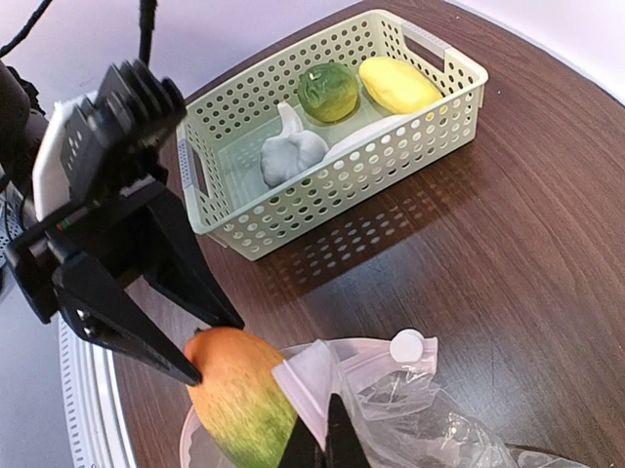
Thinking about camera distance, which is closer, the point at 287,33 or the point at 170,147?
the point at 170,147

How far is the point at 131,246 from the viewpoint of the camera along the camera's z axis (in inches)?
6.21

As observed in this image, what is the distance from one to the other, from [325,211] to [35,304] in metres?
0.24

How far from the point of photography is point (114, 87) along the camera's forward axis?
77mm

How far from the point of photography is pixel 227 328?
0.513ft

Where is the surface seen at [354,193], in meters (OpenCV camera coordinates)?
(0.035, -0.035, 0.303)

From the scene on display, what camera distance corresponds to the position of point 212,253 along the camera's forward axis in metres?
0.35

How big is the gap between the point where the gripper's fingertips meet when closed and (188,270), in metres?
0.10

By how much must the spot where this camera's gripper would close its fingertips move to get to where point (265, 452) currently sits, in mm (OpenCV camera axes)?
(-25, 43, 30)

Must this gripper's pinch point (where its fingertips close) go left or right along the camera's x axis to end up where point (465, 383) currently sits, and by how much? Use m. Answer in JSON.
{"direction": "right", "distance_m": 0.111}

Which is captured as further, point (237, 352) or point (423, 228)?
point (423, 228)

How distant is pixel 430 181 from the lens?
12.17 inches

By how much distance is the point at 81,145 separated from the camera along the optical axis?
0.261 ft

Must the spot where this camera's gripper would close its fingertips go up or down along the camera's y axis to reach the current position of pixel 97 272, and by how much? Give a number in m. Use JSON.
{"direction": "up", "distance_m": 0.037}

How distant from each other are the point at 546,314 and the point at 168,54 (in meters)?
0.69

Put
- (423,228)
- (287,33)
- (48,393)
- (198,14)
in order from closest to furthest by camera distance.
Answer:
(423,228) < (48,393) < (198,14) < (287,33)

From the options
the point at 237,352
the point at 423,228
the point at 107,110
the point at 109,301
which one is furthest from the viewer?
the point at 423,228

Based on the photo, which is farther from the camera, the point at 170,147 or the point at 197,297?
the point at 170,147

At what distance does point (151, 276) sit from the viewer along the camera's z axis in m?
0.18

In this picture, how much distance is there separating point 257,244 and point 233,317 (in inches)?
5.78

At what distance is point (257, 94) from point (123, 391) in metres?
0.40

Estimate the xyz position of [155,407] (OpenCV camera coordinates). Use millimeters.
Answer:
(-169, 184, 286)

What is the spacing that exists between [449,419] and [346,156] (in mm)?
216

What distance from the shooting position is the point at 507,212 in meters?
0.27

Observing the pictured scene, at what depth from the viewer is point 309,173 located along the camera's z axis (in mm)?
250

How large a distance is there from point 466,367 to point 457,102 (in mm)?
219

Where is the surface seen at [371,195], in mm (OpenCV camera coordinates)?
(52, -35, 315)
